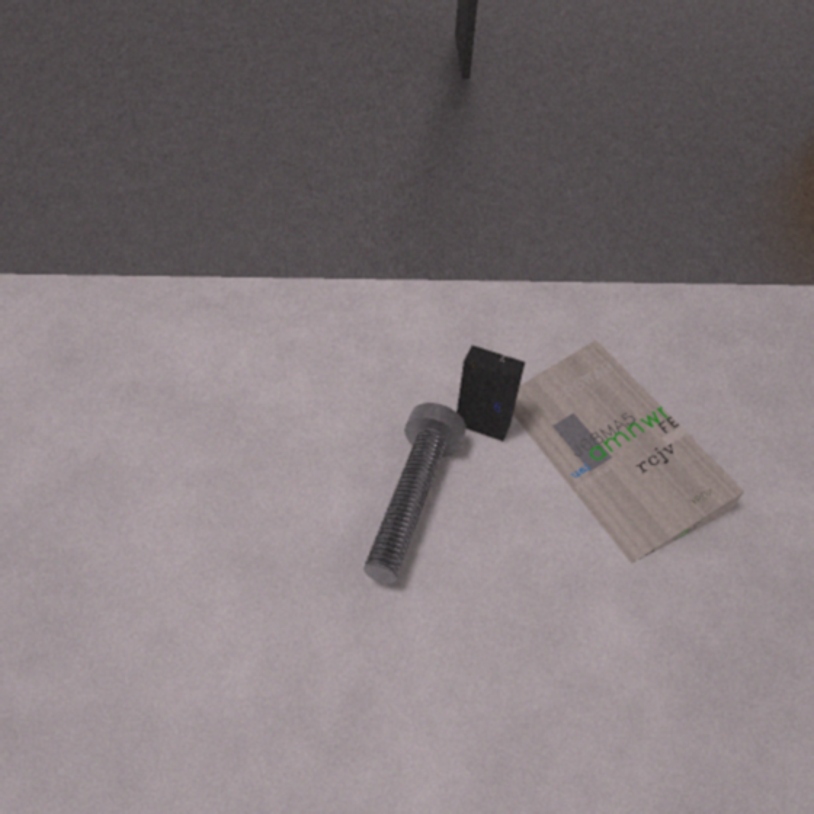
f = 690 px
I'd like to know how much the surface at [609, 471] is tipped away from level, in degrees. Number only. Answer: 17
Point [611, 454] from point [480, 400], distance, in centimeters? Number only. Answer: 9.3
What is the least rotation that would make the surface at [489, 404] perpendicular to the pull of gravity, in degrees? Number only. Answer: 90
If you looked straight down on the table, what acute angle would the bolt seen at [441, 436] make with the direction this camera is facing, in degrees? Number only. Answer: 16
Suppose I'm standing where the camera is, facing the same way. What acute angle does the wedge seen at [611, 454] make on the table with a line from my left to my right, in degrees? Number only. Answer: 62
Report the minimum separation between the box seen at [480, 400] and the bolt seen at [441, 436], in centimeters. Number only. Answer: 1.4
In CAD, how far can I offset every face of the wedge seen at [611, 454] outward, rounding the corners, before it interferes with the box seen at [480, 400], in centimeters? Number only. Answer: 0.7
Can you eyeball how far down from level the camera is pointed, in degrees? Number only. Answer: 50
